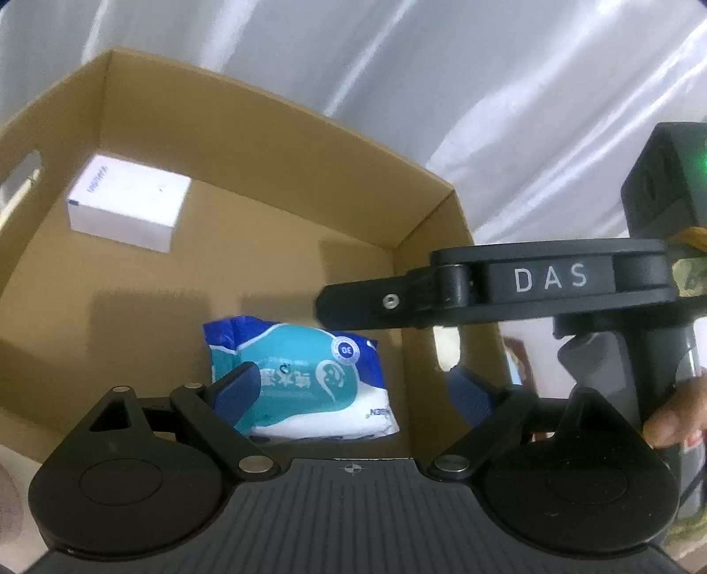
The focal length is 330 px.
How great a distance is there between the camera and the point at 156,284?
8.53 inches

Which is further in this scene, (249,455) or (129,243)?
(129,243)

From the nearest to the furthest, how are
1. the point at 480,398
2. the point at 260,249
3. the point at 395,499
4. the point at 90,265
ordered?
the point at 395,499 → the point at 480,398 → the point at 90,265 → the point at 260,249

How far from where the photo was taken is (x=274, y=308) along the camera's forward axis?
0.266m

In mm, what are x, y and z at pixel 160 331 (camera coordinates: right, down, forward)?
(-139, 26, 202)

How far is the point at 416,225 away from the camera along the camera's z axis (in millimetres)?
358

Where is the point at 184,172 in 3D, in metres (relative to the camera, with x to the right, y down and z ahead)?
(-0.169, -0.121, 0.276)

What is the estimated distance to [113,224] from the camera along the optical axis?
19.2cm

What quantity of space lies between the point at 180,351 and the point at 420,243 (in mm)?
257

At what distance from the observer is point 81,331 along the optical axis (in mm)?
164

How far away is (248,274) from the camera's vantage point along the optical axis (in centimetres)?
27.0

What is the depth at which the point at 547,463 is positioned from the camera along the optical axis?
5.6 centimetres

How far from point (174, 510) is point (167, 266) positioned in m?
0.229

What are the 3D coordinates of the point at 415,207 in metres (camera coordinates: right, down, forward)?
(0.064, -0.093, 0.336)

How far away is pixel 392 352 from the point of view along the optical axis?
0.295m

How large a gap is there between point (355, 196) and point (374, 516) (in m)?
0.306

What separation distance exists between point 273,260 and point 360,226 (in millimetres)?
112

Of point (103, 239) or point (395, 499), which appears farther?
point (103, 239)

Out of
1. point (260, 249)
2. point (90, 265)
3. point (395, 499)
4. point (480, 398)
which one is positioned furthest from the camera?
point (260, 249)

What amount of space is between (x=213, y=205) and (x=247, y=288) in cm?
9.4

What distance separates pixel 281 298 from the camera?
0.275 metres

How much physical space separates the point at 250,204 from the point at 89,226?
0.164 m

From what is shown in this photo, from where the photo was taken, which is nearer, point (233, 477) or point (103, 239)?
point (233, 477)
